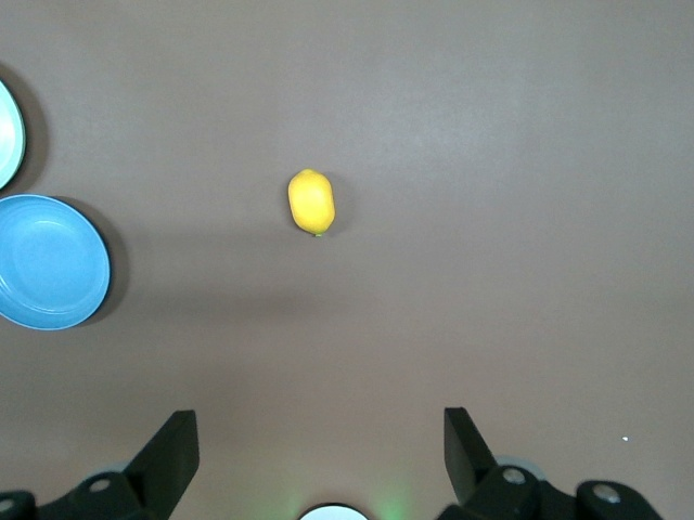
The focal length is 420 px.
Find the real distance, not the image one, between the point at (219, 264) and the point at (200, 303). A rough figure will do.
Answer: Roughly 7 centimetres.
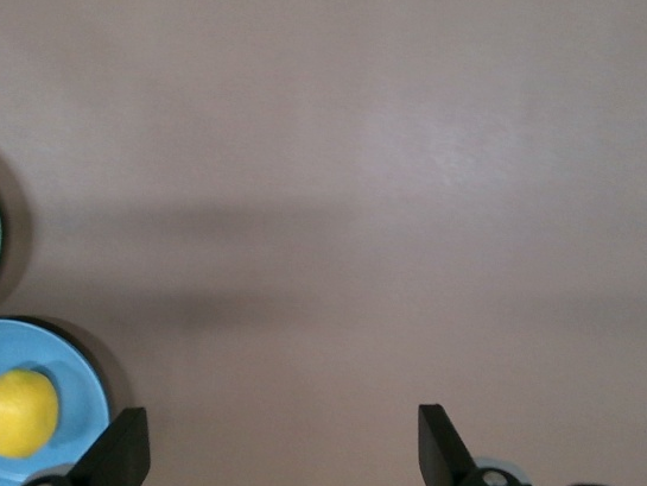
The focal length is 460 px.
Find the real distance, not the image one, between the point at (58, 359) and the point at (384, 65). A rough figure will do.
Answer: Roughly 42 centimetres.
